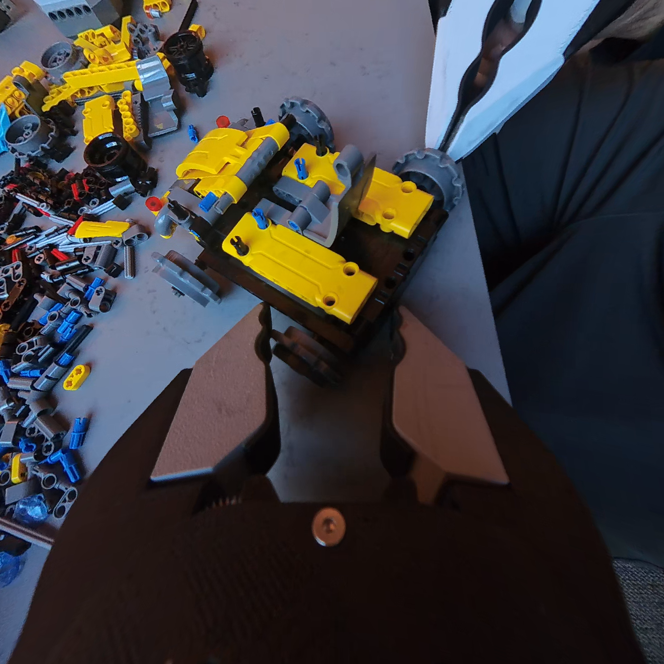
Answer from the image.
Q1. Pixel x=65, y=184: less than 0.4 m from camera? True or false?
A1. true

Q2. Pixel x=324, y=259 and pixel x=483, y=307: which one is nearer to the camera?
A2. pixel x=324, y=259

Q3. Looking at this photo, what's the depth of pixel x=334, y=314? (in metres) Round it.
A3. 0.12

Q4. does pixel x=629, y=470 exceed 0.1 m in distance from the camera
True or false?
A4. true

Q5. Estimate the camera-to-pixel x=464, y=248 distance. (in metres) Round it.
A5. 0.16

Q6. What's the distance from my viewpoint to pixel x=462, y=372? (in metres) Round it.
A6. 0.09

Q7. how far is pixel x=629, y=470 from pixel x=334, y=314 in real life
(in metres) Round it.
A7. 0.23

